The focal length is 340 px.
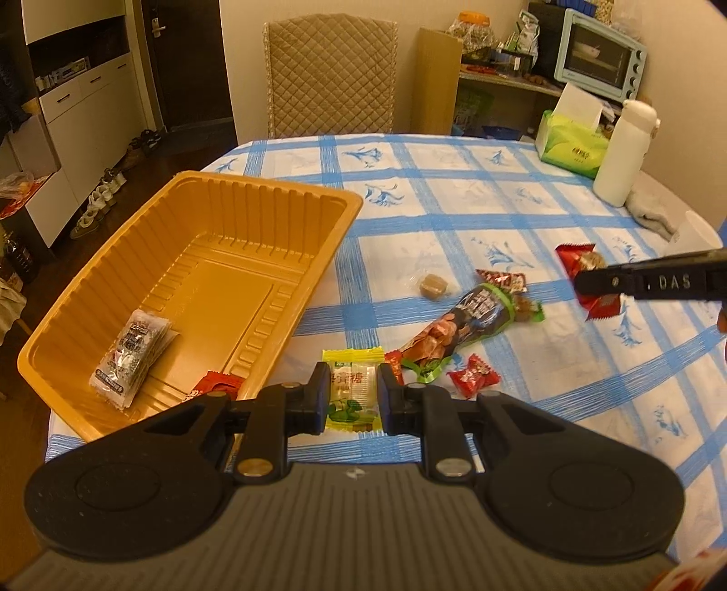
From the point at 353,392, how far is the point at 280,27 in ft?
3.552

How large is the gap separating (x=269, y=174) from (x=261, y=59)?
3.010 feet

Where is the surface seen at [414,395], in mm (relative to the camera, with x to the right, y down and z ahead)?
(20, 36, 109)

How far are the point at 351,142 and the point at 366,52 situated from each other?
2.101 feet

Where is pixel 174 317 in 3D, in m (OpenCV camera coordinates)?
(-0.164, 0.026, 0.275)

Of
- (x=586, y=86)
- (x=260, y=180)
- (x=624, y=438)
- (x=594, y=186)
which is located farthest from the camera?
(x=586, y=86)

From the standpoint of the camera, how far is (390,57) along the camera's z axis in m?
0.903

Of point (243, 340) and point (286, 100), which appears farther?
point (286, 100)

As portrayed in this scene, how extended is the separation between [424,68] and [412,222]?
3.202 feet

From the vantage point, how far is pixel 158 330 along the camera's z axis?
0.239 meters

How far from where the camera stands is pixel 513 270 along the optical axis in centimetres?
32.2

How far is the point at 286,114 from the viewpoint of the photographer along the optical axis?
3.258 feet

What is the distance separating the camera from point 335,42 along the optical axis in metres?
0.857

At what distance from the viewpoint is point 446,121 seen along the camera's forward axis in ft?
3.022

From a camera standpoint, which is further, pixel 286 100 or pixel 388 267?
pixel 286 100

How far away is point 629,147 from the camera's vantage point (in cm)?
35.9

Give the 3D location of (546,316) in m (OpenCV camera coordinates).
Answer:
(0.179, 0.027, 0.281)

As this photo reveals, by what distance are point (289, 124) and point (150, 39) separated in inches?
90.17

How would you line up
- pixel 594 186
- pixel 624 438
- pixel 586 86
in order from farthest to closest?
pixel 586 86, pixel 594 186, pixel 624 438

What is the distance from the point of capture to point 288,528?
4.3 centimetres

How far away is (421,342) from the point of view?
24.4 cm

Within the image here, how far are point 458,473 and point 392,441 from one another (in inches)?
6.60

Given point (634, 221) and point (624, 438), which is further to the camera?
point (634, 221)
